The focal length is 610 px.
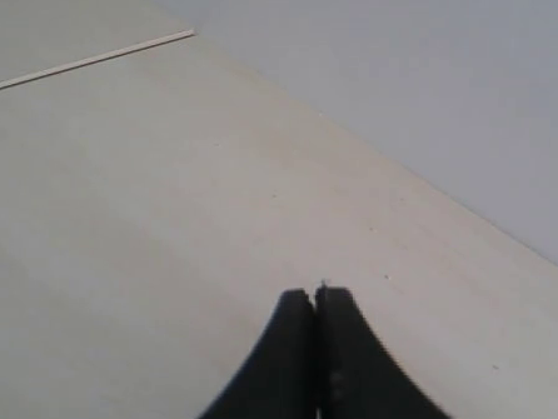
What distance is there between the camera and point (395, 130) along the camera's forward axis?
62.9 cm

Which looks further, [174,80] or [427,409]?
[174,80]

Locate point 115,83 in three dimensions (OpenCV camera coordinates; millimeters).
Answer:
(-144, -112, 545)

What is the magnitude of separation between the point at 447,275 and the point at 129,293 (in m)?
0.291

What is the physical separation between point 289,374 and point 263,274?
36.0 centimetres

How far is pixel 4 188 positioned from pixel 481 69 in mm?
418

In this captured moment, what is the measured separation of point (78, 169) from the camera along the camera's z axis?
441 millimetres

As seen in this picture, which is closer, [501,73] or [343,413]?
[343,413]

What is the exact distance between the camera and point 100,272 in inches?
14.94

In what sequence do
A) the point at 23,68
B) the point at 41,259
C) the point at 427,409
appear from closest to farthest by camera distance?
the point at 427,409, the point at 41,259, the point at 23,68

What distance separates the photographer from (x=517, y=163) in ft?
1.963

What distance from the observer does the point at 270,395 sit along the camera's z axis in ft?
0.267

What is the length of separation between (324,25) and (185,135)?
191 mm

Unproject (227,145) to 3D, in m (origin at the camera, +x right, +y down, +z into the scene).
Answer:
(-0.046, -0.057, 0.545)

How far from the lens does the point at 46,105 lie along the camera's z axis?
480 mm

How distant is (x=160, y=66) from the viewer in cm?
60.1

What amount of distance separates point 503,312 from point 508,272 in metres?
0.063

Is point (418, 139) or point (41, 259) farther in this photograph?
point (418, 139)

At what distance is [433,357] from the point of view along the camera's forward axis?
1.514 feet

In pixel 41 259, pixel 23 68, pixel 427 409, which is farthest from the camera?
pixel 23 68

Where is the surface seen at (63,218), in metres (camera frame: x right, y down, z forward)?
(-0.136, 0.005, 0.400)

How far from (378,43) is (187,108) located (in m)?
0.197

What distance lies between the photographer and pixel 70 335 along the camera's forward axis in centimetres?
33.5
